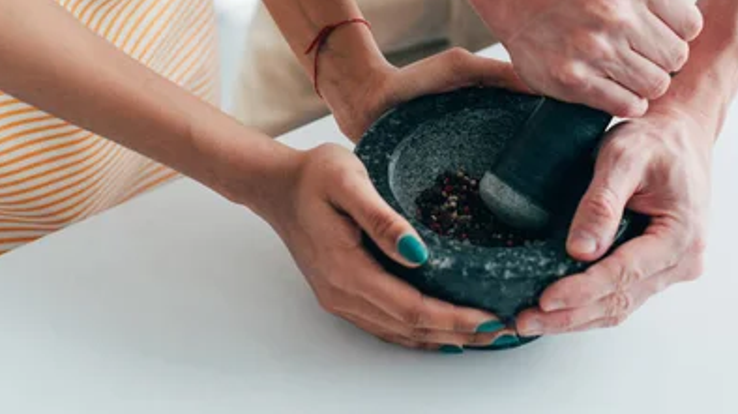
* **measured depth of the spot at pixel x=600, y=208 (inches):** 38.9
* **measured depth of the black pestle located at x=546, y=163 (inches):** 39.8
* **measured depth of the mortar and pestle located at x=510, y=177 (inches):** 39.9
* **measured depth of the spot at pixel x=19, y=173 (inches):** 44.7
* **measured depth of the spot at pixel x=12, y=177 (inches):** 44.7
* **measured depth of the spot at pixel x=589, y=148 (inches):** 41.2
